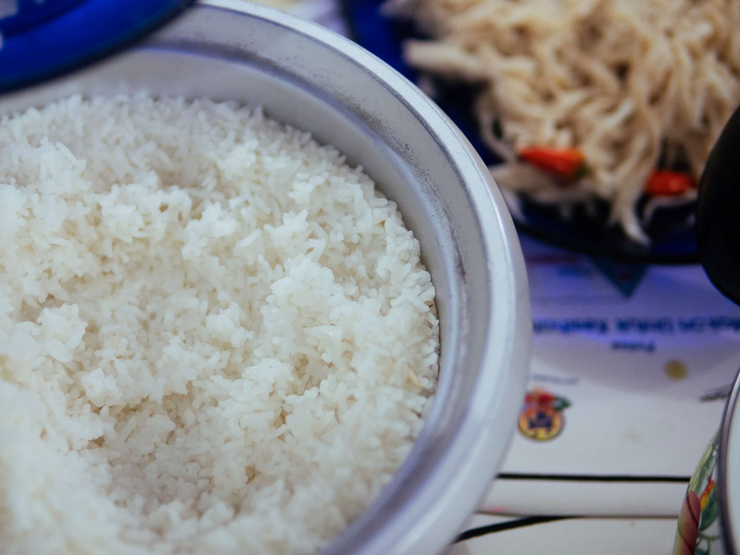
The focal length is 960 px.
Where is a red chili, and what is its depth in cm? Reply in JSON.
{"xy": [556, 161], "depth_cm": 37.4}
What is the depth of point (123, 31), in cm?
23.2
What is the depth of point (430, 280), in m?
0.267
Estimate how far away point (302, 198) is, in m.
0.283
